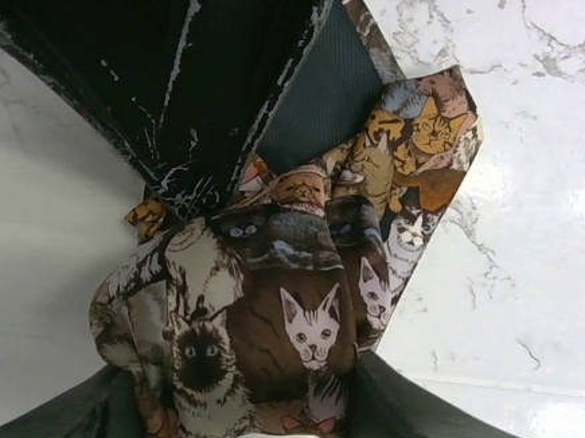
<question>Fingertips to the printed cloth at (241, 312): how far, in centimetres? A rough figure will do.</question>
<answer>3 centimeters</answer>
